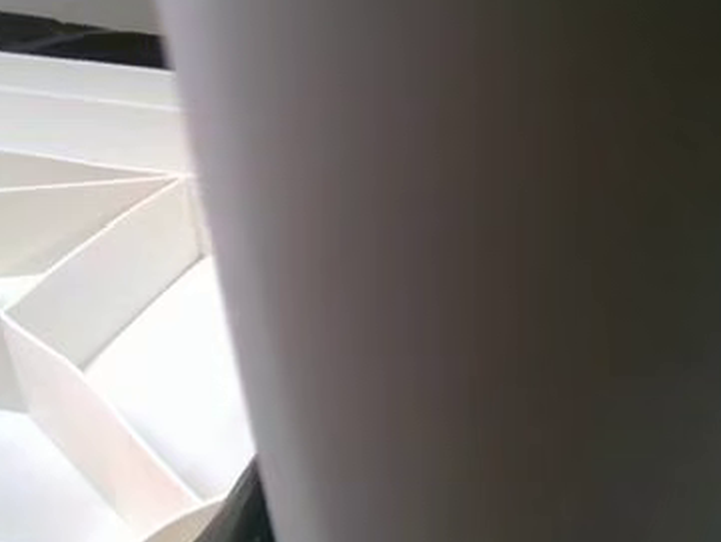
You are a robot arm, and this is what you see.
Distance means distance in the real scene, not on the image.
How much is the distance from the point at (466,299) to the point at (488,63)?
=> 1.4 cm
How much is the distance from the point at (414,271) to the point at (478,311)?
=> 0.5 cm
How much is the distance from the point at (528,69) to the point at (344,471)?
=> 3.2 cm
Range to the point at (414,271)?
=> 5.1 cm
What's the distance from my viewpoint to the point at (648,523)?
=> 5.0 cm
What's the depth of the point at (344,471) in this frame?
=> 6.0 cm
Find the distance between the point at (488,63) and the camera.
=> 4.5 cm
